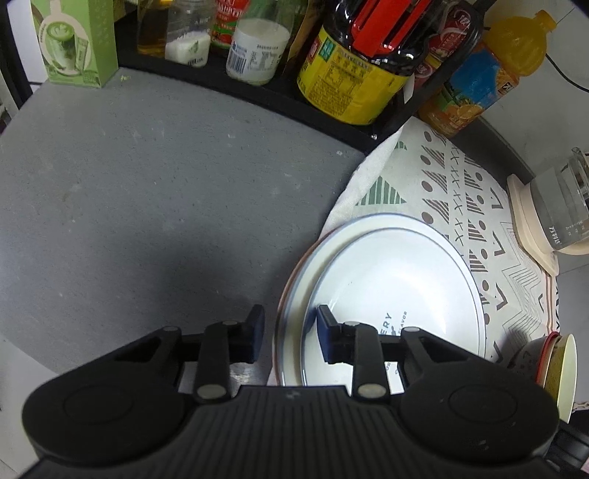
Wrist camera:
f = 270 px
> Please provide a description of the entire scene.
The photograph shows a grey surface viewed from above, with white round plates standing on edge near a white cloth printed with dark geometric patterns. Assorted bottles, jars and a green carton are arranged along the top, partly in or beside a black holder. Black gripper fingers extend into the view from the bottom edge.
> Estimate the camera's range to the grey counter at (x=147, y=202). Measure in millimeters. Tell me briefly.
191 millimeters or so.
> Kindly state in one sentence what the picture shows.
The picture shows a black gripper positioned at white round plates on a grey surface, with various bottles and containers in the background.
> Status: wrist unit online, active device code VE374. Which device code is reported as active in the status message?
The active device code is VE374.
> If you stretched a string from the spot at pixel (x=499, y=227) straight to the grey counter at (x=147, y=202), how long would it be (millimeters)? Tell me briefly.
Close to 461 millimeters.
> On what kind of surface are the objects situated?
The objects are situated on a flat, plain grey surface resembling a counter.
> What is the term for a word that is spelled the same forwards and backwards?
A palindrome.
